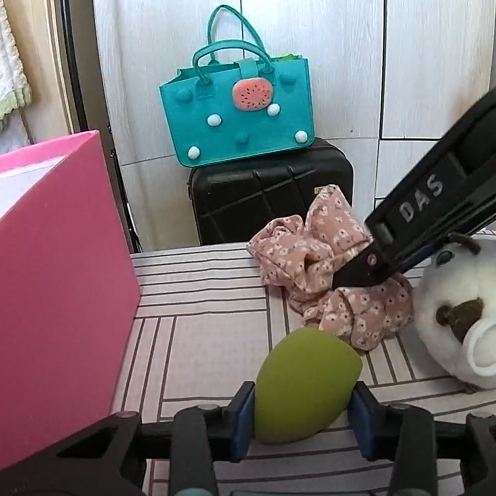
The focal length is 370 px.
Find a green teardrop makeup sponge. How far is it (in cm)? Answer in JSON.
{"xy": [298, 389], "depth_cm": 14.1}
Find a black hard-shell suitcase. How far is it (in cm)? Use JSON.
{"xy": [268, 200], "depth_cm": 75.7}
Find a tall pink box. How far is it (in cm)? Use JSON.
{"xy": [14, 315], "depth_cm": 9.3}
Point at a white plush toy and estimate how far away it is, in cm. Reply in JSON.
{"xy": [492, 306], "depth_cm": 13.8}
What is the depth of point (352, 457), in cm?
14.8
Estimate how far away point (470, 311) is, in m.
0.139
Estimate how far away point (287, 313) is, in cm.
21.7
